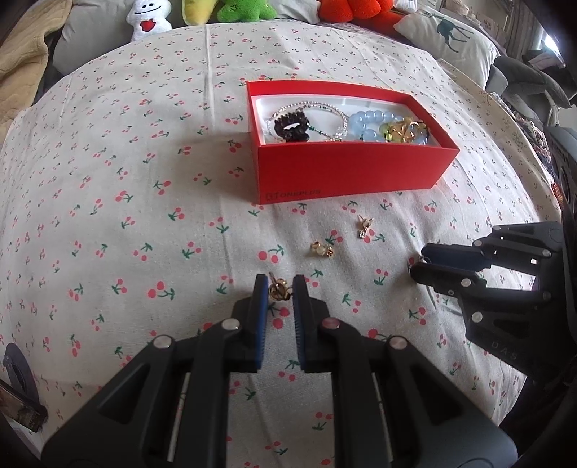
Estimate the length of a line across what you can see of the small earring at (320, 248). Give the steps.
Real span ~ 1.7 cm
Endpoints: (311, 245), (333, 253)
Span in the image = sqrt((333 - 311)**2 + (253 - 245)**2) = 23 px
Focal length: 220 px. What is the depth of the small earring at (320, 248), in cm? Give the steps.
Distance = focal length * real span / span in the image = 220 * 1.7 / 23 = 16.3 cm
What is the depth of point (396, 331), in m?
0.121
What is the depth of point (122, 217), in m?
0.139
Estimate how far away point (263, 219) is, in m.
0.158
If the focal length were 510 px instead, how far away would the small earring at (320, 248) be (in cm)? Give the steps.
Distance = focal length * real span / span in the image = 510 * 1.7 / 23 = 37.7 cm
